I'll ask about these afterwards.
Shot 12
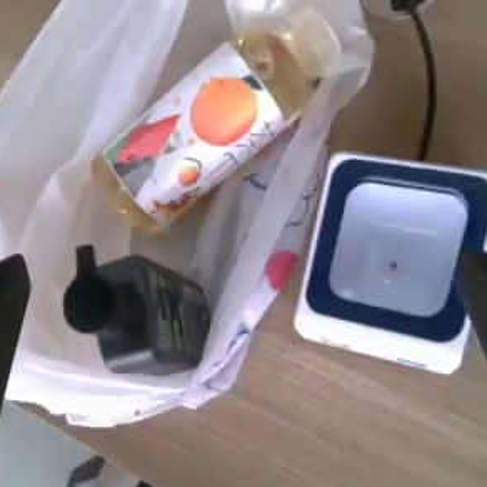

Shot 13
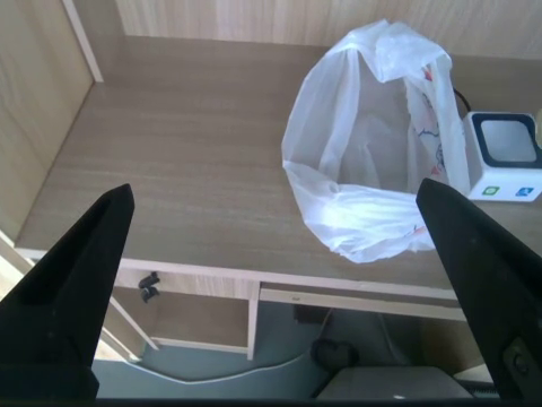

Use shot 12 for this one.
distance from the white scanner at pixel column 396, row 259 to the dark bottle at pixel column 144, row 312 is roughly one hundred thirty-eight millimetres
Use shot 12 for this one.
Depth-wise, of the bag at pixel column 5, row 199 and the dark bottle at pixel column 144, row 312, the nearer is the dark bottle.
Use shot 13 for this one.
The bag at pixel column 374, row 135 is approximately two hundred twenty-five millimetres in width.
